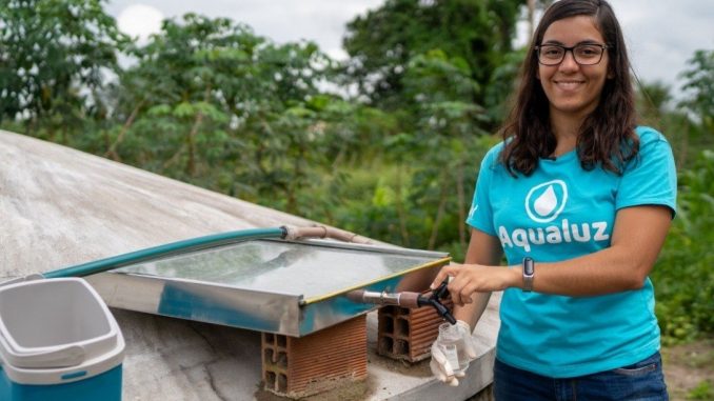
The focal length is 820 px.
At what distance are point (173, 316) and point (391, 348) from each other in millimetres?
549

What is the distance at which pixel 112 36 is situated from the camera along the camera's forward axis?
17.4ft

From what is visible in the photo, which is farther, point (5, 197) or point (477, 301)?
point (5, 197)

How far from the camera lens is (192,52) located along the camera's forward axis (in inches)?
216

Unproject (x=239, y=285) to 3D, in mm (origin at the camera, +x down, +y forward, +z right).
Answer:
(184, 1757, -253)

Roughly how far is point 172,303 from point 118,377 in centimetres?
45

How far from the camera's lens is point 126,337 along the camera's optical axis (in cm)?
201

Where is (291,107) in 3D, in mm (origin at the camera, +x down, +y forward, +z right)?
(-638, 5617, -453)

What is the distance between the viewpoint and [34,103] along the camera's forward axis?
17.3ft

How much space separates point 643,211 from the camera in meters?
1.58

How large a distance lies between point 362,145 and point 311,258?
602 cm

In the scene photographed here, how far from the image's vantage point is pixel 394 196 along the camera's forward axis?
26.2 feet

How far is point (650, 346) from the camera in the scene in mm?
1705

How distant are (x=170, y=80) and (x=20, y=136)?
1.97m

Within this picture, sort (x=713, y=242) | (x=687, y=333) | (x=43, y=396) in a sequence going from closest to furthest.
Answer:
(x=43, y=396), (x=687, y=333), (x=713, y=242)

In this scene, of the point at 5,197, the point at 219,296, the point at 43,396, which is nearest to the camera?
the point at 43,396

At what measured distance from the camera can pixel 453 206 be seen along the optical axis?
237 inches

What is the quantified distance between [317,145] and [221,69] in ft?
2.79

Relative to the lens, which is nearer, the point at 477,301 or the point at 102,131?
the point at 477,301

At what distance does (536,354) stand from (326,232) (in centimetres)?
87

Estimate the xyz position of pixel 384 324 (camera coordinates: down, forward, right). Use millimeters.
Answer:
(308, 2023, 69)

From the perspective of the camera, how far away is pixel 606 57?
169 centimetres

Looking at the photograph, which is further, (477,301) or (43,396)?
(477,301)
